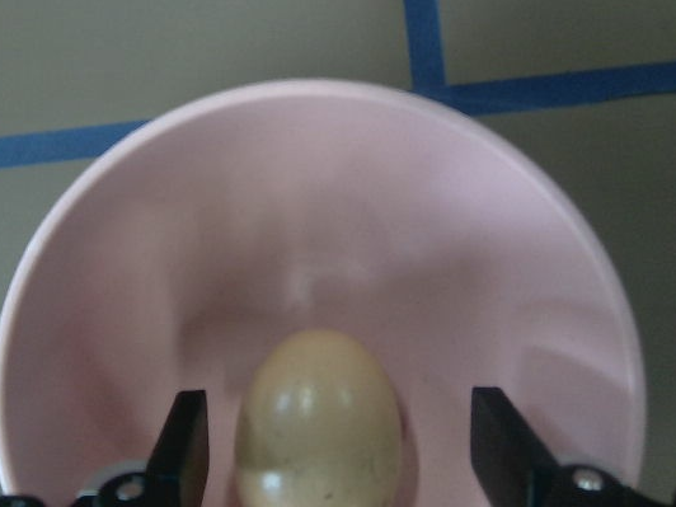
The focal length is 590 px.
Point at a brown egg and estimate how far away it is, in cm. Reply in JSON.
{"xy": [319, 417], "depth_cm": 14.7}
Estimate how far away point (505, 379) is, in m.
0.15
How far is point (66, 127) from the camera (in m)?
0.18
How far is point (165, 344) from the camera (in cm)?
16.7
